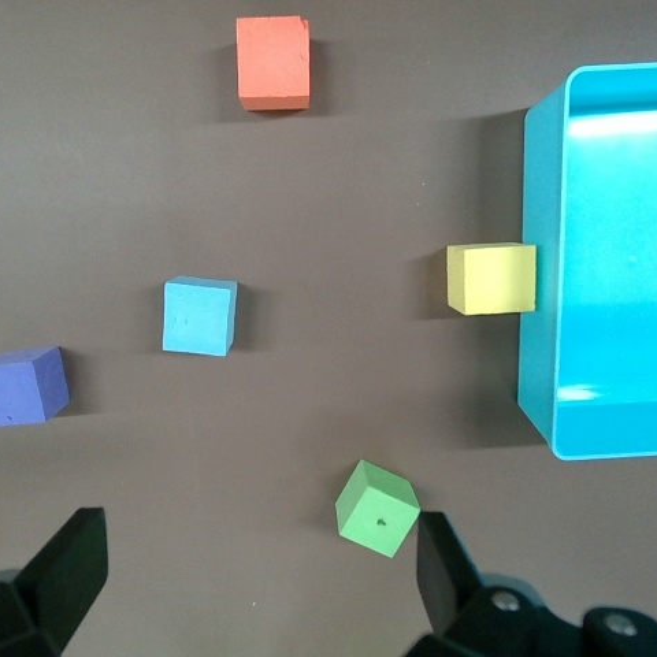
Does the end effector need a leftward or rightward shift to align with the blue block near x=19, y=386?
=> Left!
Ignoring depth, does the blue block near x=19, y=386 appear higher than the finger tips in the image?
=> Yes.
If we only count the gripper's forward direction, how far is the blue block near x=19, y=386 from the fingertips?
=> About 0.329 m.
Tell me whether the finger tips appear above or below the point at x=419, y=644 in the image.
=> Above.
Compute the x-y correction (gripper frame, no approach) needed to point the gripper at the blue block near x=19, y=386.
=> Left by 0.250 m and down by 0.031 m.
